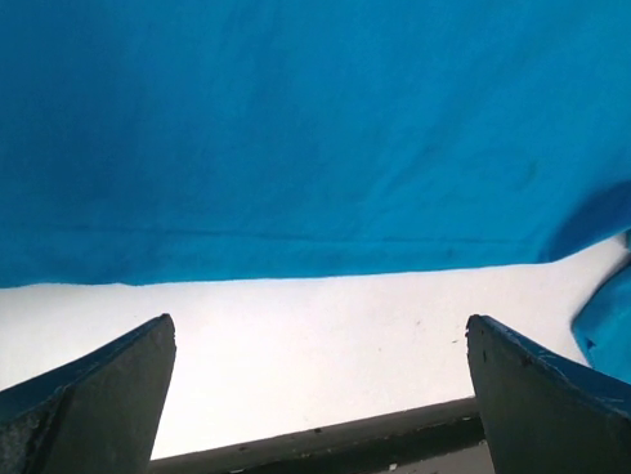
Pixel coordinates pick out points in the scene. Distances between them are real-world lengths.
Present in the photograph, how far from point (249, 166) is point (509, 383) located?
104mm

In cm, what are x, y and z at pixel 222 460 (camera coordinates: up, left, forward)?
(-10.8, 4.5, 23.7)

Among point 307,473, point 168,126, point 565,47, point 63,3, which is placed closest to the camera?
point 63,3

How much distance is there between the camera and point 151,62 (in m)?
0.144

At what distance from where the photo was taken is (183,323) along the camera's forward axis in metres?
0.184

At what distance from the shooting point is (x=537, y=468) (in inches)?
3.84

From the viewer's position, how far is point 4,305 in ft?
0.497

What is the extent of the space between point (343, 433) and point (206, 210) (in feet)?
0.522

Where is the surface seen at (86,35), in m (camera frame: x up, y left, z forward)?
(0.052, 0.059, 0.134)

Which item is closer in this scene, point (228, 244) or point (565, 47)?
point (228, 244)

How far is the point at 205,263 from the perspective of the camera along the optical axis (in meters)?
0.175

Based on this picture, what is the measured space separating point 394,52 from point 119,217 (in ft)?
0.351

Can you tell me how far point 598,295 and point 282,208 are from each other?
0.233m

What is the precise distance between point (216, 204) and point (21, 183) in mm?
57

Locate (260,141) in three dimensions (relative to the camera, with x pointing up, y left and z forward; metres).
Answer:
(0.031, 0.018, 0.167)

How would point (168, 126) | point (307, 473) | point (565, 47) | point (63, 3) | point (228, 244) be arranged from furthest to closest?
point (307, 473), point (565, 47), point (228, 244), point (168, 126), point (63, 3)

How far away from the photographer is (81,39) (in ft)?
0.439

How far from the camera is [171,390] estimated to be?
0.193 m

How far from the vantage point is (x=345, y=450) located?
27.5cm

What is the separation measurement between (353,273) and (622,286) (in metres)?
0.201

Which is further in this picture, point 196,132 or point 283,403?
point 283,403

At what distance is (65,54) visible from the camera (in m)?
0.133

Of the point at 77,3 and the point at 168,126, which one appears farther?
the point at 168,126
